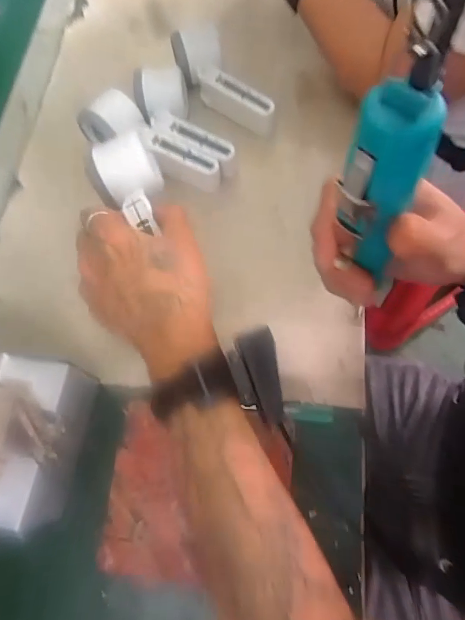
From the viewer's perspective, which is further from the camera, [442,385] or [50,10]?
[50,10]

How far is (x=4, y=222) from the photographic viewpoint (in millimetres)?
467

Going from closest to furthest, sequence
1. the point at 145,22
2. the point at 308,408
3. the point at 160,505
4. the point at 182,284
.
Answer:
the point at 182,284, the point at 160,505, the point at 308,408, the point at 145,22

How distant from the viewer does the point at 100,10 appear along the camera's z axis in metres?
0.59

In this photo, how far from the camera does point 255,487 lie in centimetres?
24.7

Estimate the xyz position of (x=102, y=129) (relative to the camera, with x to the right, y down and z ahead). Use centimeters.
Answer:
(-13.8, -19.2, 45.5)

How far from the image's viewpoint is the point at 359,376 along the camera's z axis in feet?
1.30

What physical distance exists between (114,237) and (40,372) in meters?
0.12

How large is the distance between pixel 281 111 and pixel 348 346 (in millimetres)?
309

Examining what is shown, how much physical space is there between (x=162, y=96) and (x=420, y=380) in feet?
1.56

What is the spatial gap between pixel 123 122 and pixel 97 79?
14.6 centimetres

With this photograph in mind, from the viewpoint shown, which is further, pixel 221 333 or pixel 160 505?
pixel 221 333

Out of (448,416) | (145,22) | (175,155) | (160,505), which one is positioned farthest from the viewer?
(145,22)

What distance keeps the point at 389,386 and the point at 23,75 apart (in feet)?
2.05

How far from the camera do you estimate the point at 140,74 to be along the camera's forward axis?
48.2 cm

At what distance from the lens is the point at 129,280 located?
0.29 metres

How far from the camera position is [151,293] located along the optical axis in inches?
11.43

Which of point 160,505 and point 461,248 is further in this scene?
point 160,505

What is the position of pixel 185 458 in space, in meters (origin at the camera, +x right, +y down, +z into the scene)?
(-0.030, 0.096, 0.266)

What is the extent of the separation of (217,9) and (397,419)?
0.60m

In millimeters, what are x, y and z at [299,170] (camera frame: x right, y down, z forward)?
(81, -166, 497)

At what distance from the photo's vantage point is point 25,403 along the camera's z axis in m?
0.32

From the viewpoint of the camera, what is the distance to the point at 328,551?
0.35m
